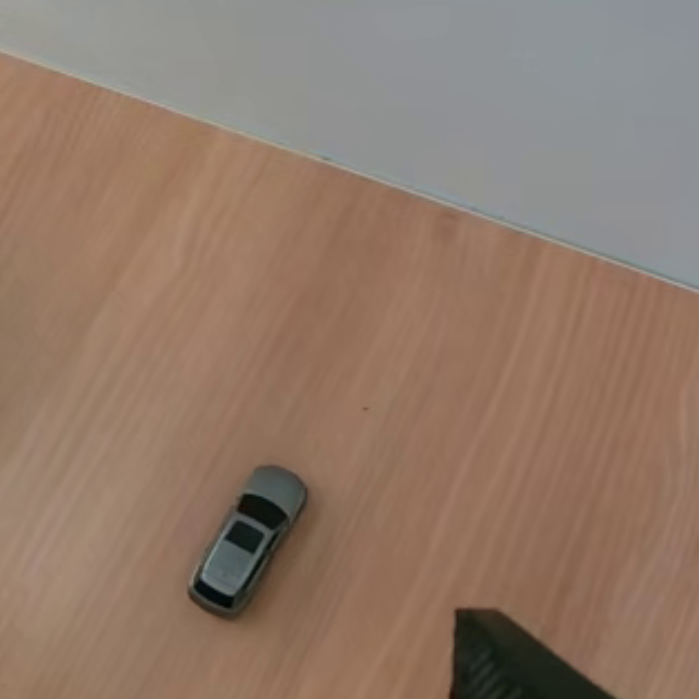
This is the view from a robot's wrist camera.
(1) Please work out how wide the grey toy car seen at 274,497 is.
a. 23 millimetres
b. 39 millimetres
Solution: a
